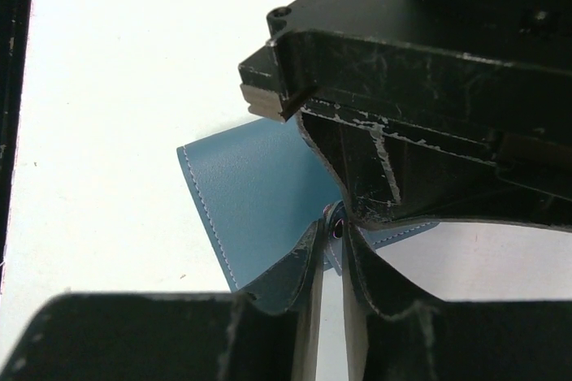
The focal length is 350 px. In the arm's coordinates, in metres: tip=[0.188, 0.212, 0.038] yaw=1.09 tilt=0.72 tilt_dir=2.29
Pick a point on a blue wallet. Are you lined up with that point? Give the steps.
Blue wallet: at (264, 190)
Going straight down, the gripper lands at: (314, 209)
Error right in the picture ≈ -0.027 m
Error up in the picture ≈ 0.017 m
Picture right, in the arm's axes = (cos(yaw), sin(yaw)) = (cos(1.09), sin(1.09)) = (0.462, 0.887)
Picture up, in the arm's axes = (-sin(yaw), cos(yaw)) = (-0.887, 0.462)
Move = error right × picture right + error up × picture up = -0.027 × (0.462, 0.887) + 0.017 × (-0.887, 0.462) = (-0.028, -0.016) m
New position = tip + move = (0.188, 0.212) + (-0.028, -0.016) = (0.160, 0.196) m
Length of the move = √((-0.028)² + (-0.016)²) = 0.032 m
Lined up (within 0.02 m)? 0.032 ≥ 0.02, so no
